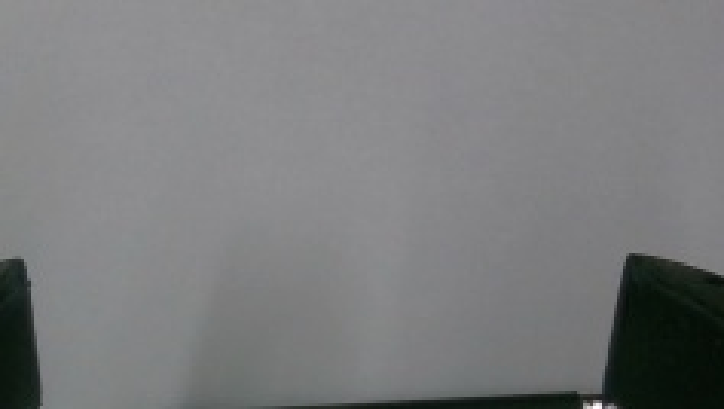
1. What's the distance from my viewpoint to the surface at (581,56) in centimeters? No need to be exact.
21
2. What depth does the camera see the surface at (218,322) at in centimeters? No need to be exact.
16
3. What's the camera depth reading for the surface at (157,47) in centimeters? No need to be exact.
20
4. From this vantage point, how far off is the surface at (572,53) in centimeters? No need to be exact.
21
